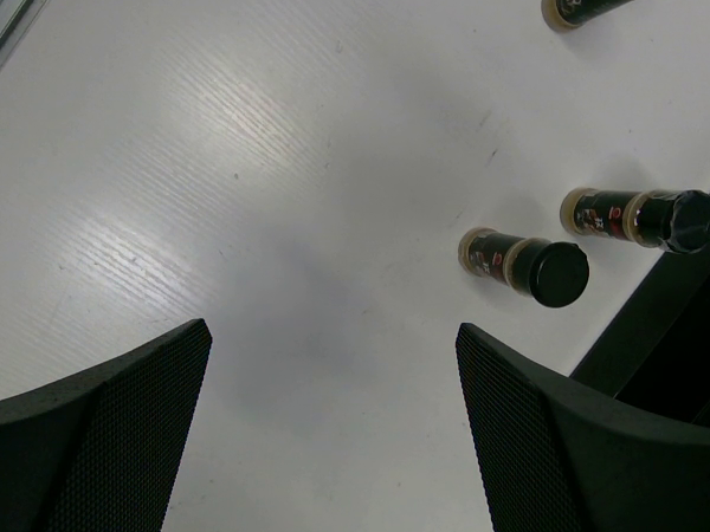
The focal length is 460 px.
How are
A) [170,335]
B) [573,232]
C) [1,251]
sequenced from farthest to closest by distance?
[573,232], [1,251], [170,335]

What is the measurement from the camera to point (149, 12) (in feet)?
0.961

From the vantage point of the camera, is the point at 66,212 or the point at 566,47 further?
the point at 566,47

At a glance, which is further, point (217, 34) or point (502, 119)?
point (502, 119)

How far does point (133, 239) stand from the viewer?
12.40 inches

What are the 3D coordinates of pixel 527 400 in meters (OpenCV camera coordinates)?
(0.034, 0.026, 0.091)

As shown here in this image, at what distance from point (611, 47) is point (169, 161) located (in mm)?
347

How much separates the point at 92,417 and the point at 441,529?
41.7 centimetres

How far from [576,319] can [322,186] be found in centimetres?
25.2

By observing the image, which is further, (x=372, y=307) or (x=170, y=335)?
(x=372, y=307)

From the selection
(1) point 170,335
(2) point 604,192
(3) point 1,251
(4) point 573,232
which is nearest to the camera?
(1) point 170,335

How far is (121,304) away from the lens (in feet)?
1.053

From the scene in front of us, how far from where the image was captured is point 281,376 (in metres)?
0.356

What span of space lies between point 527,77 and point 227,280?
273 millimetres

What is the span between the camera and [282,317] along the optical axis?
347 mm

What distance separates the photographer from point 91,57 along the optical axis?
0.953 feet

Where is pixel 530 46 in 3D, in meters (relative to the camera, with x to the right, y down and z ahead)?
(0.133, -0.166, 0.351)

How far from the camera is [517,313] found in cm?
39.2

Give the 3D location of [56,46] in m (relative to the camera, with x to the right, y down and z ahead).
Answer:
(-0.187, -0.137, 0.286)

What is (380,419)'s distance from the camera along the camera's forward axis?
38.2cm

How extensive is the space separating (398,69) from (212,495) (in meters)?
0.356

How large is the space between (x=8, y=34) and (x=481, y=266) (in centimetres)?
34.3

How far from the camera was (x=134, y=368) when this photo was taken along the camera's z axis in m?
0.101
